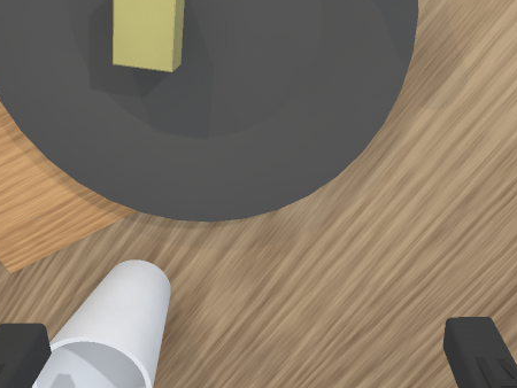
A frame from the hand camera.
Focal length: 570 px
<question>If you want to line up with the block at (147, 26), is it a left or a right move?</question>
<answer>left</answer>
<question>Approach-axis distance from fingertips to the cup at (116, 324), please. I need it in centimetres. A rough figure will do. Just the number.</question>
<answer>17</answer>
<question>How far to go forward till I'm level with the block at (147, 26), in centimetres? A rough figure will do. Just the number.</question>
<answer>22</answer>
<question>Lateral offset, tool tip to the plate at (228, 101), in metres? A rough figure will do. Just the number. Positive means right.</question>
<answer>-0.03</answer>
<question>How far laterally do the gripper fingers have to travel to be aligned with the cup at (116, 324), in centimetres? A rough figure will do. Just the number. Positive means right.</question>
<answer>-9</answer>
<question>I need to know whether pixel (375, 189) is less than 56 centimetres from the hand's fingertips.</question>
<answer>Yes</answer>
